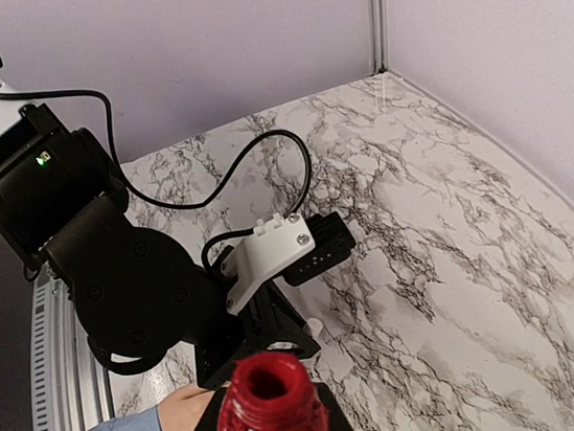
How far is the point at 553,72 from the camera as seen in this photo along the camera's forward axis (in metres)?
0.43

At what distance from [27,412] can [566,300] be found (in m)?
0.72

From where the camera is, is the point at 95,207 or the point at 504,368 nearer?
the point at 95,207

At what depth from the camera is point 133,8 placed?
22.23 inches

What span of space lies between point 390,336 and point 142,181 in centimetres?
51.2

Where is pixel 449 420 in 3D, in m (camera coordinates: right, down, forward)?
(0.167, 0.206, 0.302)

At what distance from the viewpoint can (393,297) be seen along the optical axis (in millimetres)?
411

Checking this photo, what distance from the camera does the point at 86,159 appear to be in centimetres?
19.5

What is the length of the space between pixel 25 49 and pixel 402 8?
0.79 m

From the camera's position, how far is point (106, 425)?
12.23 inches

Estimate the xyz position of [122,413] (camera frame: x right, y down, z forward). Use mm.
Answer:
(-188, 230, 345)

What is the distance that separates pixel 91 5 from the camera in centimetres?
52.3

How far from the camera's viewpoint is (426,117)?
2.163ft

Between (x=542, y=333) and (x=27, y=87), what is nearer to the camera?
(x=542, y=333)

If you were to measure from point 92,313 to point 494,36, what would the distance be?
0.68 m

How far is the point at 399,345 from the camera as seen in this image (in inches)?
14.52

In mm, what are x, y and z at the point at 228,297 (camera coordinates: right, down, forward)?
(-40, 56, 241)

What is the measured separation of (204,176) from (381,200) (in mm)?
306

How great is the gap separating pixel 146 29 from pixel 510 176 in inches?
27.91

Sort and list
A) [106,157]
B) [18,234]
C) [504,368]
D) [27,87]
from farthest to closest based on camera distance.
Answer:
[27,87]
[504,368]
[106,157]
[18,234]

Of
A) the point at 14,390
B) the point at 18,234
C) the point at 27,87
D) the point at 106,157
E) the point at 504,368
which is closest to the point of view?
the point at 18,234

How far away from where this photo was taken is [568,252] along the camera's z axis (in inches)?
15.89

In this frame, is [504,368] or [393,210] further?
[393,210]
